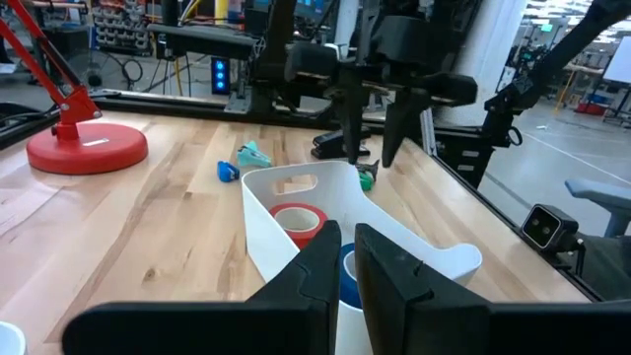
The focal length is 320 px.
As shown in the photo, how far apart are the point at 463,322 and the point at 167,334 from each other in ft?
0.12

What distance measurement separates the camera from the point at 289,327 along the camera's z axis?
0.04 meters

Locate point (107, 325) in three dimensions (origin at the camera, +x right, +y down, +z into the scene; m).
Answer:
(-0.023, 0.016, 0.035)

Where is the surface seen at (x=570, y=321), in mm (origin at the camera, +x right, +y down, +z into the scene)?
(28, 15, 35)

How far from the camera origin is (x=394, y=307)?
0.215 ft

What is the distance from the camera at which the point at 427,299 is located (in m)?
0.06

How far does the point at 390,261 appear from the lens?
0.249 ft

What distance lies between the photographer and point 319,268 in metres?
0.07

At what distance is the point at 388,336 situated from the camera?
0.228 ft

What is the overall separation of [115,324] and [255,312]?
0.02 metres

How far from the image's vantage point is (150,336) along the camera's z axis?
37mm

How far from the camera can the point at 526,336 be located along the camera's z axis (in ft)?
0.12

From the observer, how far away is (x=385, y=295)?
72 millimetres

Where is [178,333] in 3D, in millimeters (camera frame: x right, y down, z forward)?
(-16, 17, 36)
